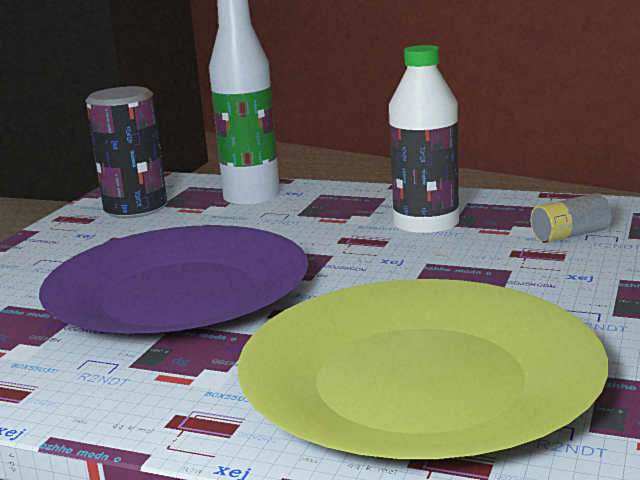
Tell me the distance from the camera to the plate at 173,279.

780 millimetres.

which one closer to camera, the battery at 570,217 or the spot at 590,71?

The battery at 570,217.

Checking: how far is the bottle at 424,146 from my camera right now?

823 millimetres.

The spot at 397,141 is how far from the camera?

835 millimetres.

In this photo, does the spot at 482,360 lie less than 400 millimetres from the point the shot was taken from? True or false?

False.

